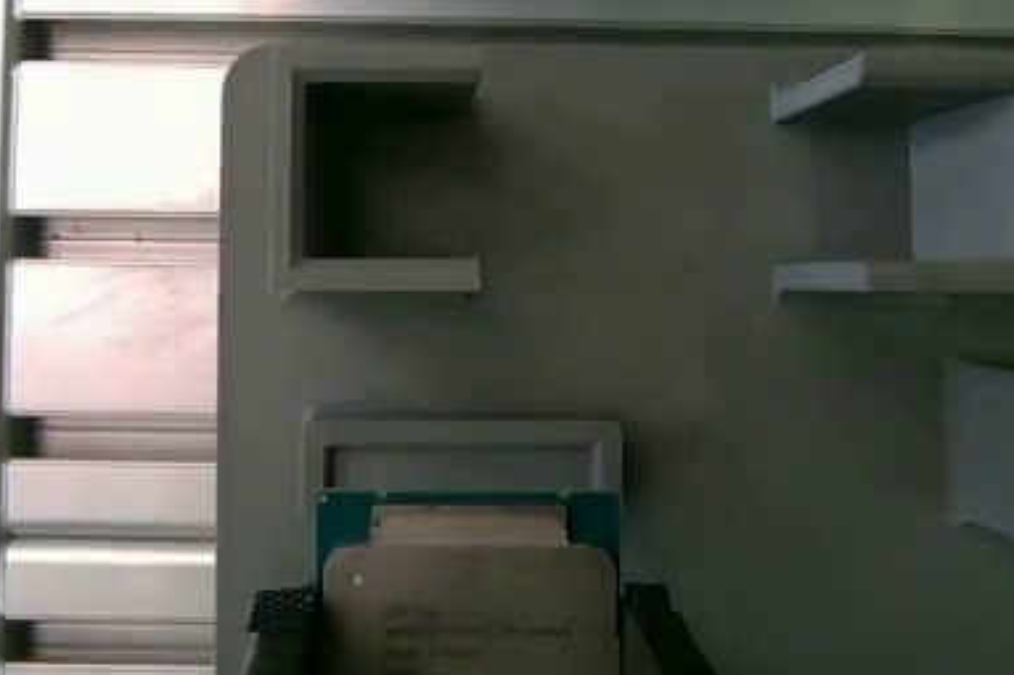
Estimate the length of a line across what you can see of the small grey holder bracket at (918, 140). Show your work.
Real size: about 3.8 cm
Edge pixels: (918, 59), (918, 292)
Apparent size = 292 - 59 = 233 px
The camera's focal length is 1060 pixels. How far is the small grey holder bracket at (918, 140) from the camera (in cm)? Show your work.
Distance from the camera = focal length * real size / apparent size = 1060 * 3.8 / 233 = 17.3 cm
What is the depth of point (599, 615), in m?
0.152
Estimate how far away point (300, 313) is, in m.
0.205
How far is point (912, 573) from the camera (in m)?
0.203
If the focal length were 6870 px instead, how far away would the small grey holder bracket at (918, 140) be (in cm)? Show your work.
Distance from the camera = focal length * real size / apparent size = 6870 * 3.8 / 233 = 112.0 cm
